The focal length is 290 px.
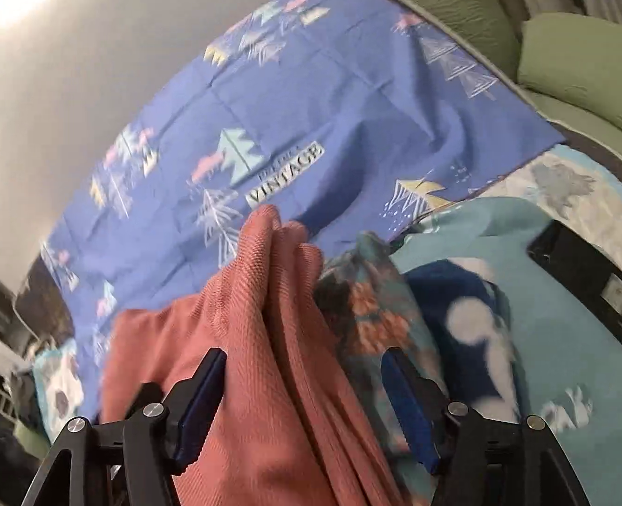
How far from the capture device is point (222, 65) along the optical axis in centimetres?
64.2

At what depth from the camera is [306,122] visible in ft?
1.766

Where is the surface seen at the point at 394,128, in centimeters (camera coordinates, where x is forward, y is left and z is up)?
(45.6, -14.6, 21.9)

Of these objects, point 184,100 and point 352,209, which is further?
point 184,100

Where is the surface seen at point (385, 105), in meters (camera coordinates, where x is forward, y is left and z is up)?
(0.479, -0.139, 0.280)

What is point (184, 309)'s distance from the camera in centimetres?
18.1

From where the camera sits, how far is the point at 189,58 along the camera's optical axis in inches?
27.59

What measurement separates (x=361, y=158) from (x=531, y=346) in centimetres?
37.9

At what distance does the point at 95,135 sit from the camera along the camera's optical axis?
74.6 centimetres

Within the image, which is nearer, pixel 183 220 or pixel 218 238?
pixel 218 238

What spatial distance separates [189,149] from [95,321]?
625mm

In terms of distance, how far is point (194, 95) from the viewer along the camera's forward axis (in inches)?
25.90

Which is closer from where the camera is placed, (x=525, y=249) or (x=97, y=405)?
(x=525, y=249)

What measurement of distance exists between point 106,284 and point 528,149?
1091mm

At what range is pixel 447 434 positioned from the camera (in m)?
0.063

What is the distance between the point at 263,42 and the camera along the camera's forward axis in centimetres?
60.7
